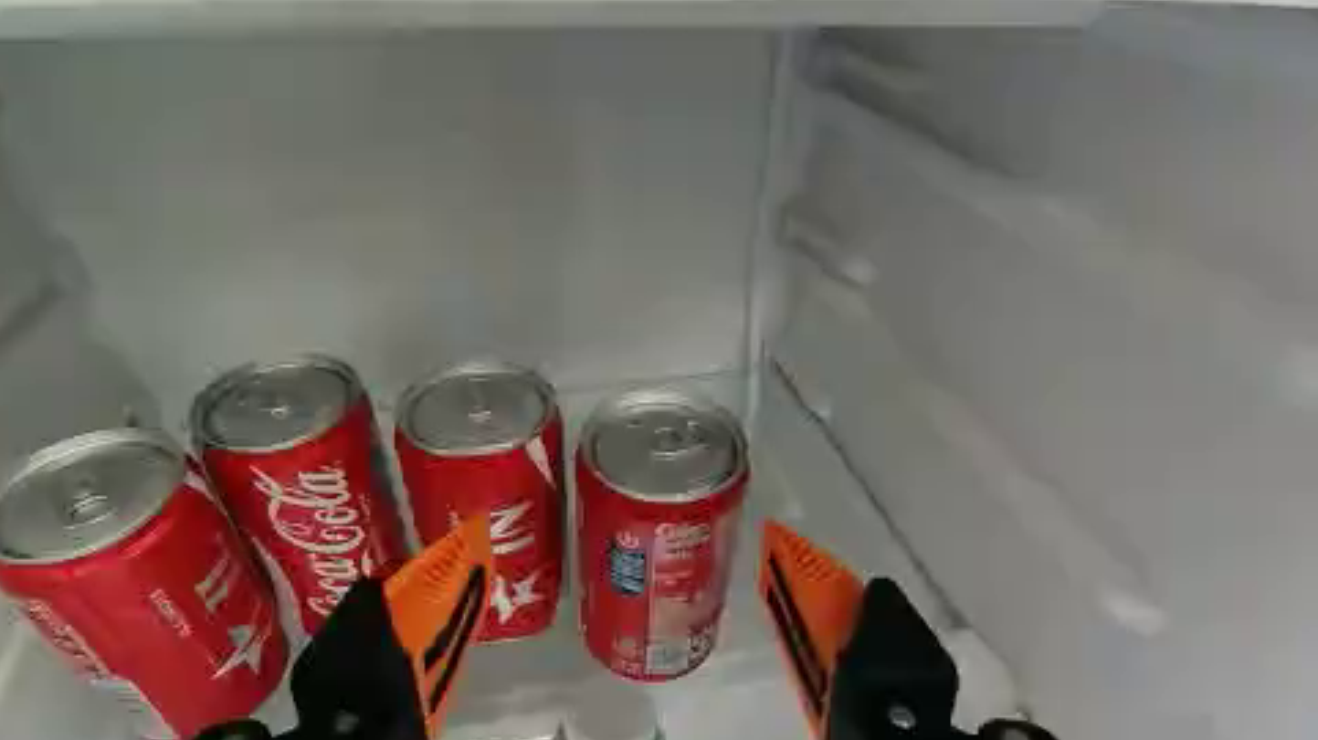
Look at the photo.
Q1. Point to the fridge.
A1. 382,190

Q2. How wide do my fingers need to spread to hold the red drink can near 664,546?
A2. Around 5.2 centimetres.

